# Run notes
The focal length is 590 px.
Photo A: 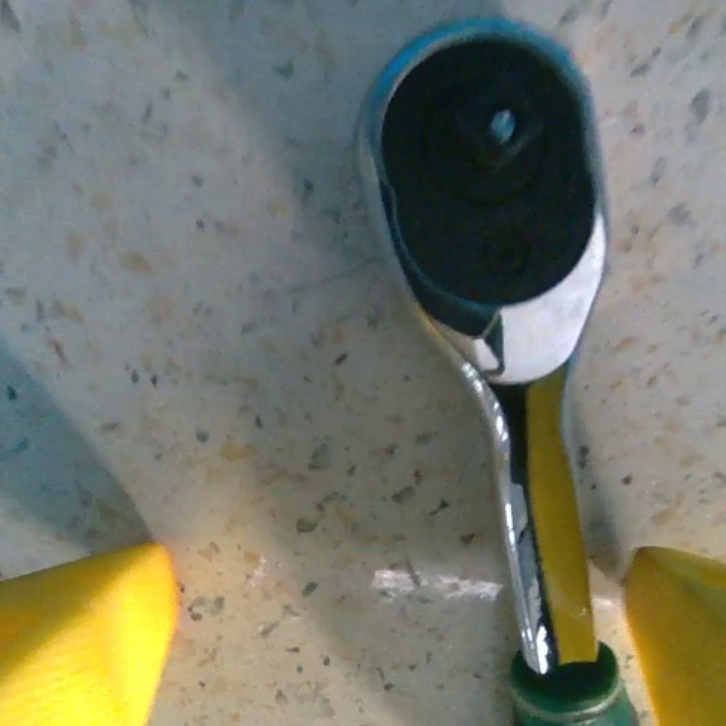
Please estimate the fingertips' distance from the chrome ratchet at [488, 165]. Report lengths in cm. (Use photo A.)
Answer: 6.4 cm
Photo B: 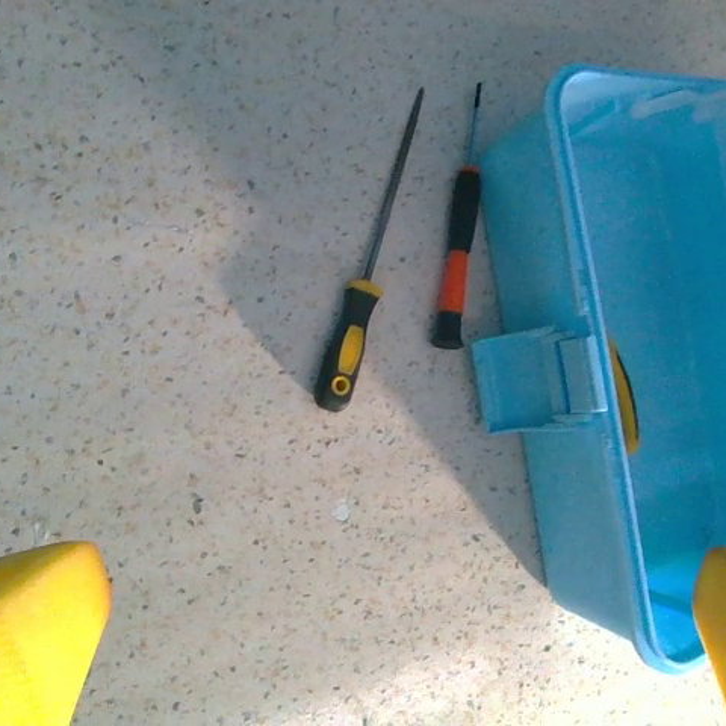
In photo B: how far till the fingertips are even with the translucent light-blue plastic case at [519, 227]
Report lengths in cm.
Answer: 21.4 cm
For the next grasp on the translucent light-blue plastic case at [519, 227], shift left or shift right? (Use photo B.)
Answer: right
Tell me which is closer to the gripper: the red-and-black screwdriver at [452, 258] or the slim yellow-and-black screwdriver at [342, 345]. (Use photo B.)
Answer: the slim yellow-and-black screwdriver
